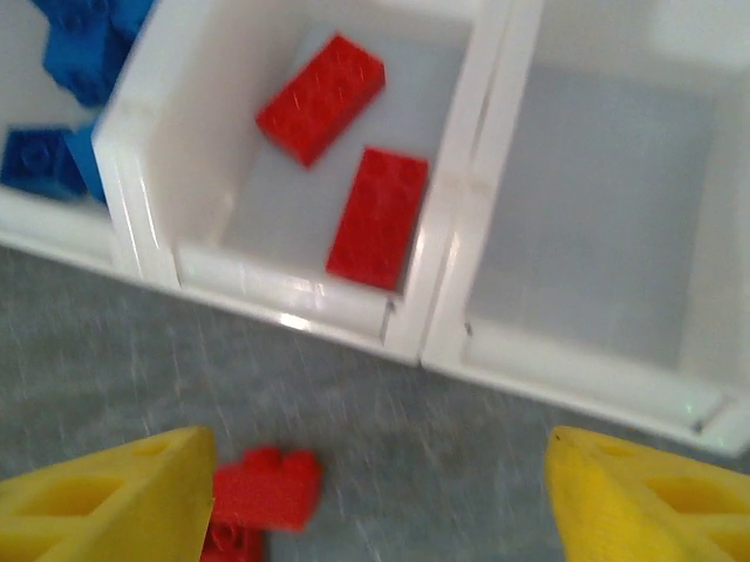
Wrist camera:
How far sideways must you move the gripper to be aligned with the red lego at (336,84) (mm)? Left 22 mm
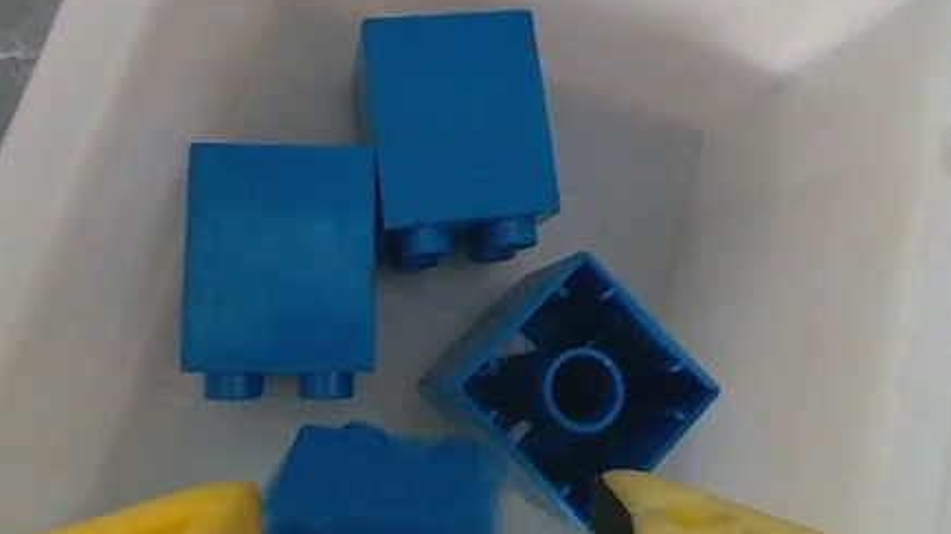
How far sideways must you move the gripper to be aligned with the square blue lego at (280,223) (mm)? Left 24 mm
